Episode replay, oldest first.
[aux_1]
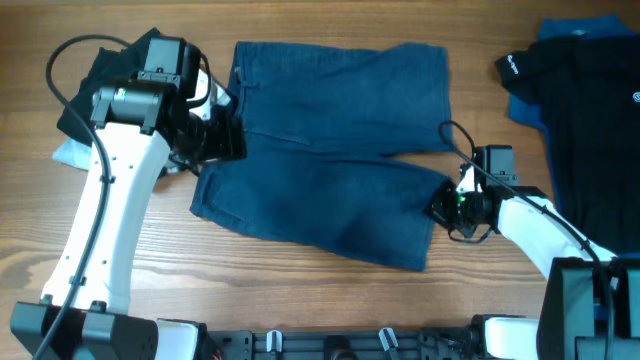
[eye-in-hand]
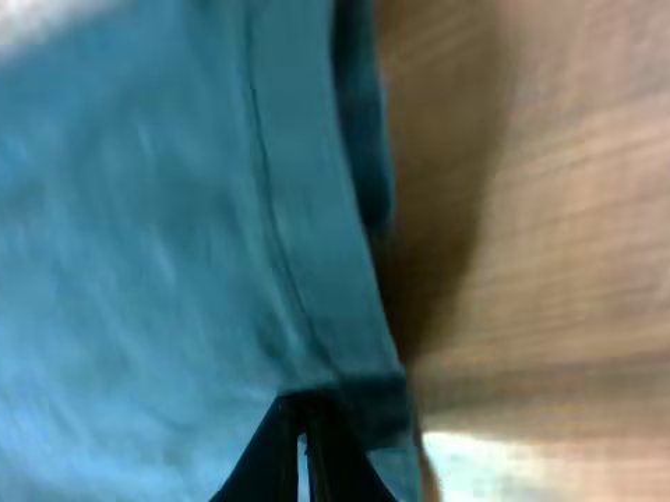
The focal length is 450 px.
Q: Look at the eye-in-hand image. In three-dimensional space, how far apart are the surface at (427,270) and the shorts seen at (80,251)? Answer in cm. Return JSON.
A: {"value_cm": 8.4}
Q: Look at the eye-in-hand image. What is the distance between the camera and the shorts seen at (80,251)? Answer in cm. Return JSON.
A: {"value_cm": 10.8}
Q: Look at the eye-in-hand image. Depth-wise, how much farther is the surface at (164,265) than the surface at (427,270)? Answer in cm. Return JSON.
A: {"value_cm": 2.3}
